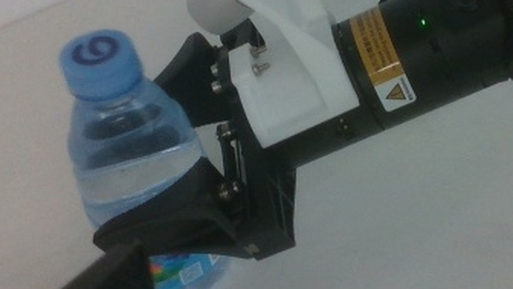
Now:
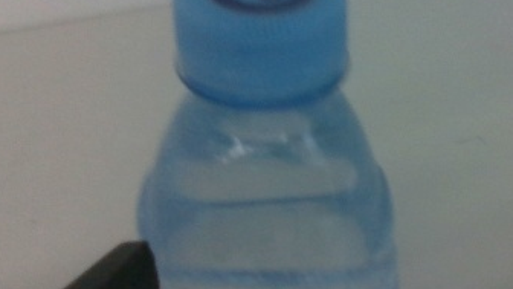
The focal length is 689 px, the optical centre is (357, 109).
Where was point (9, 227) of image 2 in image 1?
[3, 188]
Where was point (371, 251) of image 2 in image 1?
hidden
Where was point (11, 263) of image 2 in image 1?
[13, 209]
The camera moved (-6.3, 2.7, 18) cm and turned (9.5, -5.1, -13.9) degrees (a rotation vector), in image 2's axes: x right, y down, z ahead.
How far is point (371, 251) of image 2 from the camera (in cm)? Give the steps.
Match in image 1: hidden, so can't triangulate
Depth by eye ≈ 29.6 cm
